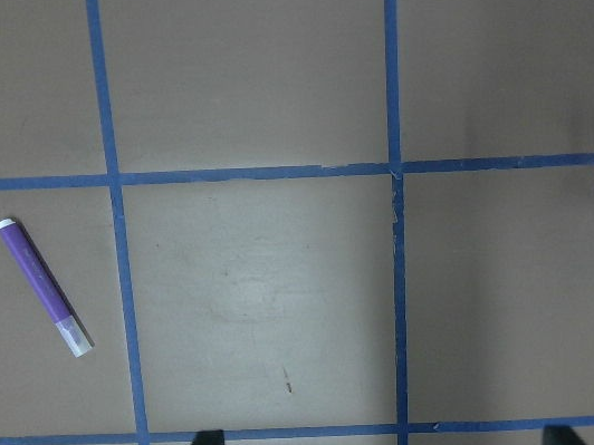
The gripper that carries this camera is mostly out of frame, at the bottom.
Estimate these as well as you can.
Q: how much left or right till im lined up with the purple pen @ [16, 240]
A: 29 centimeters left or so.
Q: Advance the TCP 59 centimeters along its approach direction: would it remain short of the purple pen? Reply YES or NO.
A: NO.
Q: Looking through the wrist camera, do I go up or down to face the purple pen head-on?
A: Up, in the image.
